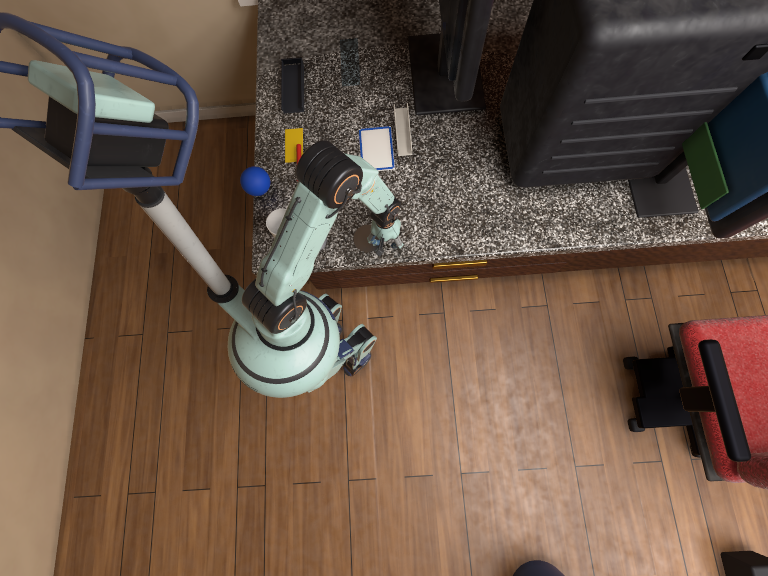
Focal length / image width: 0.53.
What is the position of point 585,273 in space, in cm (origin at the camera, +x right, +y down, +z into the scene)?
(103.5, -7.4, 216.2)

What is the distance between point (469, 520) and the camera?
74.05 inches

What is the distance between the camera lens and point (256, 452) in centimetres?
200.0

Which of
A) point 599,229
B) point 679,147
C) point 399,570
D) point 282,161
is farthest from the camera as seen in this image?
point 399,570

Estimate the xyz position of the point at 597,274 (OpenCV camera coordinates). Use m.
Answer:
(1.094, -0.069, 2.158)

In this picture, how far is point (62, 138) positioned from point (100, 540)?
207.7 centimetres

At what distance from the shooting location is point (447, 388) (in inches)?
80.28

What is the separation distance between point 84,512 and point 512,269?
2312mm

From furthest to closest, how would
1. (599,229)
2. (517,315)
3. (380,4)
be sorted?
(517,315) → (380,4) → (599,229)

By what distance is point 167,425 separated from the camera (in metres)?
2.052

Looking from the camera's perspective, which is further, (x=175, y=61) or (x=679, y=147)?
(x=175, y=61)

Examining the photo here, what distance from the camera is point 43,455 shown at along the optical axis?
189.1 centimetres

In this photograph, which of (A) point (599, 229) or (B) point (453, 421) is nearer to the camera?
(A) point (599, 229)

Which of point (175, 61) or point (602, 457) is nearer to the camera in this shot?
point (602, 457)

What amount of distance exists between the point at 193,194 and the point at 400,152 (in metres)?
1.441

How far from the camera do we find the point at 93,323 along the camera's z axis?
220.9 centimetres

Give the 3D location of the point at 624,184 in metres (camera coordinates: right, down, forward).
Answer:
(0.822, -0.354, 1.439)

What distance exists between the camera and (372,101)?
1.576 metres

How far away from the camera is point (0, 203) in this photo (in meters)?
1.772

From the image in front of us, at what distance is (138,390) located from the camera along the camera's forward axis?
2104 millimetres

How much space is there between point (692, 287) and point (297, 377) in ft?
6.679

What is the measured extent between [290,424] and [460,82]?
163.5 cm

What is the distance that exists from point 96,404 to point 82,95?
6.822 feet
